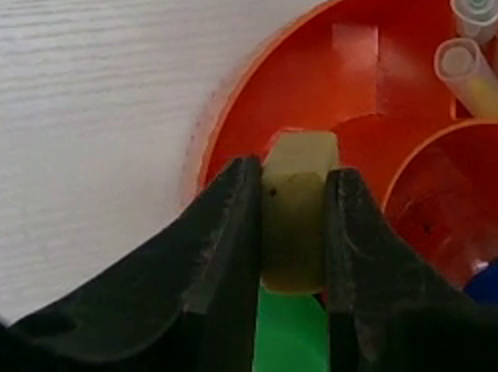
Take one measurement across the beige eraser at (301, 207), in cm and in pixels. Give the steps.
Real size ≈ 3.3 cm
Opposite edges: (301, 133), (301, 293)
Size in pixels = 293 − 133 = 160 px
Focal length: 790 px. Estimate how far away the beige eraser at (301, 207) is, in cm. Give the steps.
Distance = focal length × real size / size in pixels = 790 × 3.3 / 160 = 16.3 cm
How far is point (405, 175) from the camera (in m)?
0.203
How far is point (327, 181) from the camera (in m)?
0.135
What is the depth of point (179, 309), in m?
0.080
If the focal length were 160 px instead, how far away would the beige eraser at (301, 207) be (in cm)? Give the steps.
Distance = focal length × real size / size in pixels = 160 × 3.3 / 160 = 3.3 cm
